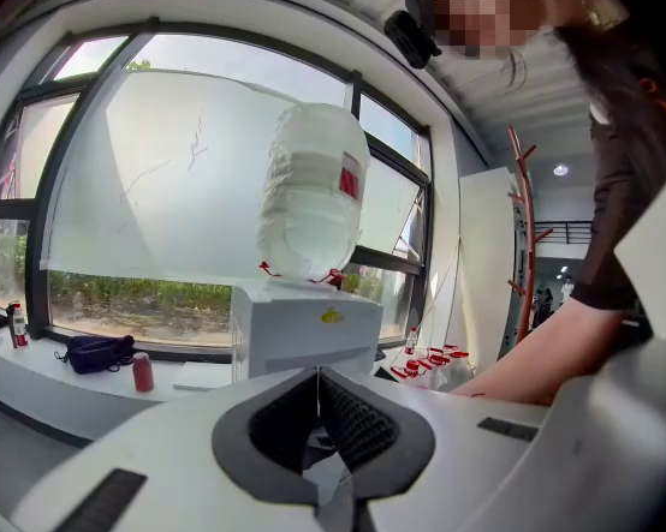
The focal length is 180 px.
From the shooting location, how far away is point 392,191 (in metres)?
1.378

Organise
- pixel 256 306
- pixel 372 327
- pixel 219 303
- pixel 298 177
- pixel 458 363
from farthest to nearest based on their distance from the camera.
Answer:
1. pixel 458 363
2. pixel 219 303
3. pixel 372 327
4. pixel 298 177
5. pixel 256 306

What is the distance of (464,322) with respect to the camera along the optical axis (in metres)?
1.210

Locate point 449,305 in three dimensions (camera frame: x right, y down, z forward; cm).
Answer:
(93.9, 30.6, 133.4)

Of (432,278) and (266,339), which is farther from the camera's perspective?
(432,278)

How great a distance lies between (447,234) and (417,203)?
1.331 ft

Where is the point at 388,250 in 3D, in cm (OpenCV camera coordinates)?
(42.9, -12.1, 138.0)

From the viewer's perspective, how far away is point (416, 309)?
1566 mm

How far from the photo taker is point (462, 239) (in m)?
1.322

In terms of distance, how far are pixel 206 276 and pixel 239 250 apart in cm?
21.5

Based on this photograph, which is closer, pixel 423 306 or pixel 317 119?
pixel 317 119

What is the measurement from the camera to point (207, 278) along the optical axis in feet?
2.525

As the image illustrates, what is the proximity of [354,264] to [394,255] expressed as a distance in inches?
15.03

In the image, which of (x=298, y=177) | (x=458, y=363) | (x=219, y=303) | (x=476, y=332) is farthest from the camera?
(x=476, y=332)

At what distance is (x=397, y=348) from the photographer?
1388mm

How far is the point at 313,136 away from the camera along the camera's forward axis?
36.0 centimetres

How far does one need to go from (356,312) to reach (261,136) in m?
1.080

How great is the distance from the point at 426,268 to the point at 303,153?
1504 millimetres

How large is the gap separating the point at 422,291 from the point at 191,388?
67.69 inches

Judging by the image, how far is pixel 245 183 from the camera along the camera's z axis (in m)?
0.847

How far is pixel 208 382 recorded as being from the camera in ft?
1.778

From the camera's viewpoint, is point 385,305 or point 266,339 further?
point 385,305

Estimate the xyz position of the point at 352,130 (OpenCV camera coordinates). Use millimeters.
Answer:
(57, -350, 414)
